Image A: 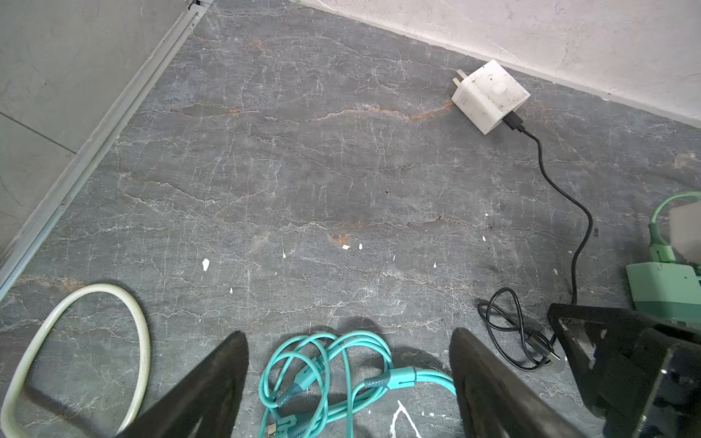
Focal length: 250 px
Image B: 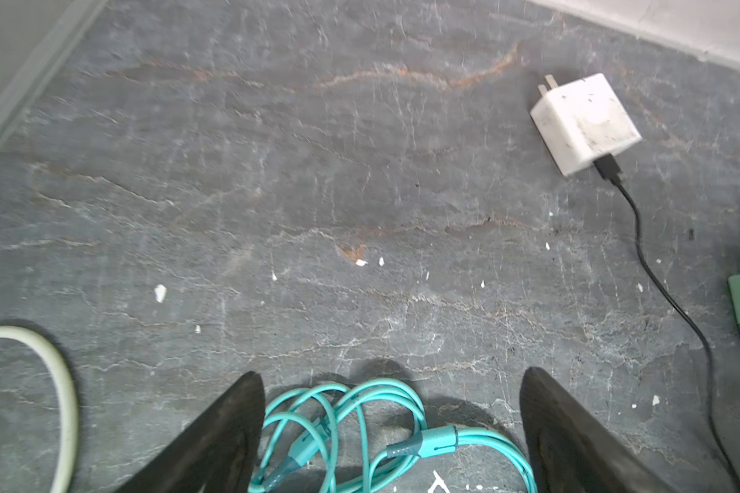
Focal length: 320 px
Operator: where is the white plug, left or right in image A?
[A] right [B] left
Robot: A
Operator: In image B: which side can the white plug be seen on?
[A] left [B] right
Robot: B
